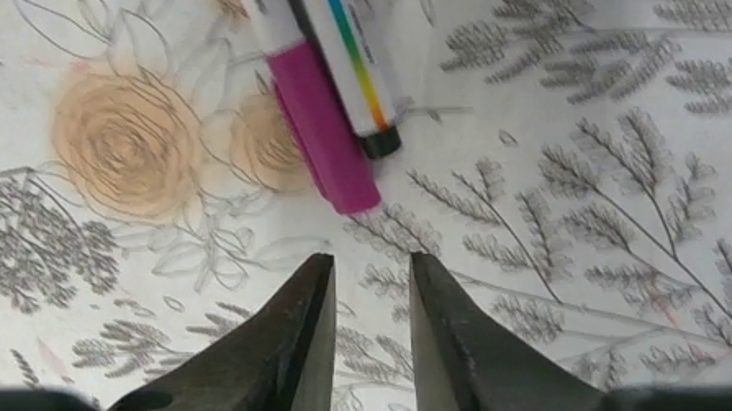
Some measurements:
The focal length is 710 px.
The gripper must shift which way to line up with the marker seen at <303, 85>, left or right?
Options: left | right
-> left
By how much, and which way, is the magenta cap off to the side of the gripper?
-> 0.3 in to the left
Give me the depth of the magenta cap.
Options: 11.0 in | 6.4 in
-> 6.4 in
How far does the TCP still need to travel forward to reach the level of the marker seen at <303, 85>?
Options: 1.3 in | 0.8 in
-> 1.3 in
